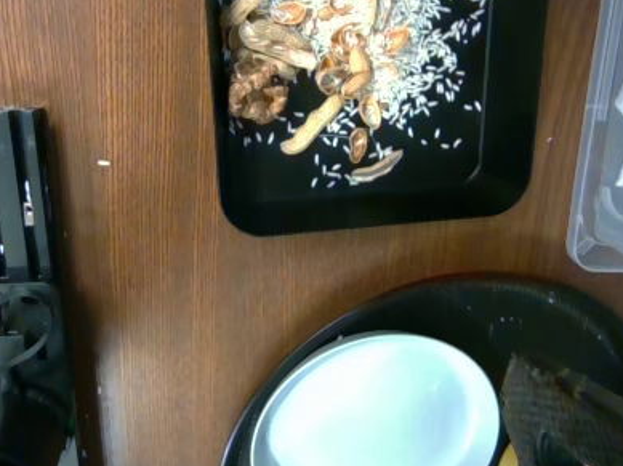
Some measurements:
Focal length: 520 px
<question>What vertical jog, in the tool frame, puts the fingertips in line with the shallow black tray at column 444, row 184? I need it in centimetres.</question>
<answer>The up/down move of the end effector in its own frame that lines it up with the shallow black tray at column 444, row 184 is 7.3 cm down.</answer>
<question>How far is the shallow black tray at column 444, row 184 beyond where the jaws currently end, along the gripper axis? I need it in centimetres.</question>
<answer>For the fingertips to be even with the shallow black tray at column 444, row 184, the arm must advance 24.5 cm.</answer>
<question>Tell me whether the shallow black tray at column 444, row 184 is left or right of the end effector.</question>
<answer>With respect to the fingers, the shallow black tray at column 444, row 184 is located on the right.</answer>
